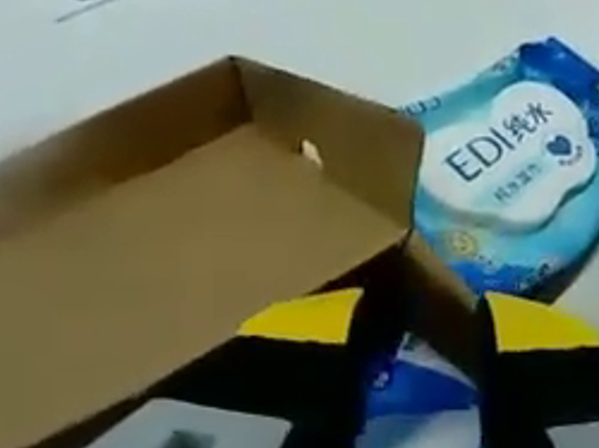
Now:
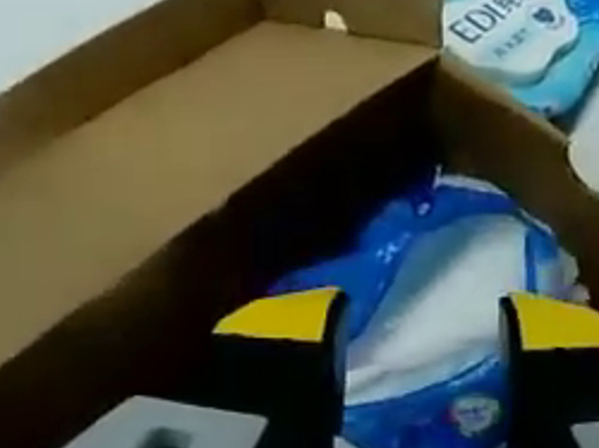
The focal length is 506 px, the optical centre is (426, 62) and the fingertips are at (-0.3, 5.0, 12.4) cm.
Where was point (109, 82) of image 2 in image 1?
[85, 175]
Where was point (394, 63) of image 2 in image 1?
[354, 239]
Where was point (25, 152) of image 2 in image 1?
[5, 232]
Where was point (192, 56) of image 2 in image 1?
[175, 154]
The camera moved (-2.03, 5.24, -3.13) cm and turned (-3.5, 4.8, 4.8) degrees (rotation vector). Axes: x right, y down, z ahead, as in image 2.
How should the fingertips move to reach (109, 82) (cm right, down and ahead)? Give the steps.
In image 1: (85, 175)
Lens distortion: too large to triangulate
Depth ≈ 23.7 cm
Right of the camera ≈ -17.4 cm
Down from the camera ≈ 1.1 cm
From the fingertips = (right, down, depth) - fingertips = (-17.4, 1.1, 23.7) - (-0.3, 5.0, 12.4) = (-17.1, -3.9, 11.3) cm
Between the fingers? no
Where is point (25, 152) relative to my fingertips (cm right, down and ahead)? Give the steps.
In image 1: (5, 232)
Lens distortion: too large to triangulate
Depth ≈ 20.3 cm
Right of the camera ≈ -21.3 cm
Down from the camera ≈ 4.8 cm
From the fingertips = (right, down, depth) - fingertips = (-21.3, 4.8, 20.3) - (-0.3, 5.0, 12.4) = (-21.0, -0.2, 7.9) cm
Between the fingers? no
